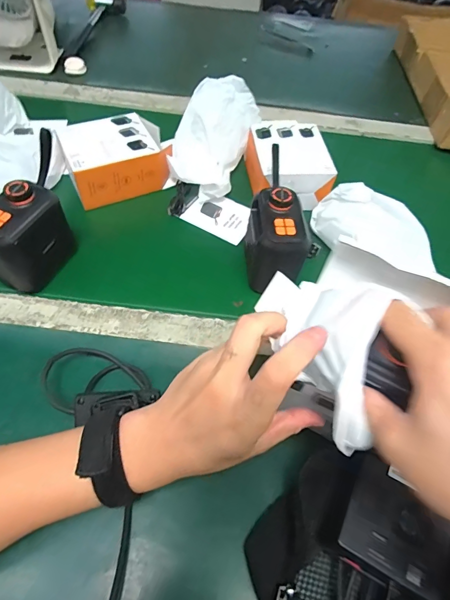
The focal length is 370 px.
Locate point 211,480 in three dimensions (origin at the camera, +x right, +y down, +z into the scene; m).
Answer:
(-0.012, 0.158, 0.321)

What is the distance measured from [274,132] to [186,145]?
4.93 inches

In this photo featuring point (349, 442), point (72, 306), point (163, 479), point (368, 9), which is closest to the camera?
point (349, 442)

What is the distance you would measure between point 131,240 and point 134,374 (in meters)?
0.208

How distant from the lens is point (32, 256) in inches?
15.24

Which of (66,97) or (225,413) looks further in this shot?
(66,97)

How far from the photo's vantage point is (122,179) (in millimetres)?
486

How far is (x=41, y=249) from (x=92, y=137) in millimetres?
190

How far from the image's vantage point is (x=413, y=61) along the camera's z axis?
2.367 ft

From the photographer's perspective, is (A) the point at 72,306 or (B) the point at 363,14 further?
(B) the point at 363,14

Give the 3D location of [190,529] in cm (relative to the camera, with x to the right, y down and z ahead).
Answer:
(-2.8, 19.1, 30.6)

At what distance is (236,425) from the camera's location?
8.60 inches

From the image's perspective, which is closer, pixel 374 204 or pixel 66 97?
pixel 374 204

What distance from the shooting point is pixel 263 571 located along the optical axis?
0.917 ft

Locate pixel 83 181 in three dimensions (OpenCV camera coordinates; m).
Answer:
(-0.179, -0.150, 0.463)

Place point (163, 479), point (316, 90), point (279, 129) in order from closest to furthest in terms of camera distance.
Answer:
1. point (163, 479)
2. point (279, 129)
3. point (316, 90)

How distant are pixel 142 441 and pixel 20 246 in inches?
9.46

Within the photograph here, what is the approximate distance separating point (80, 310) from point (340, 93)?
65.9cm

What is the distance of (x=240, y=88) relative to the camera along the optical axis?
521 mm

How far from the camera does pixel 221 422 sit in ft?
0.734

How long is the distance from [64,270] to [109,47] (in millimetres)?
679

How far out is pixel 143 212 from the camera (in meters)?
0.508

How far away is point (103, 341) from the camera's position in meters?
0.382
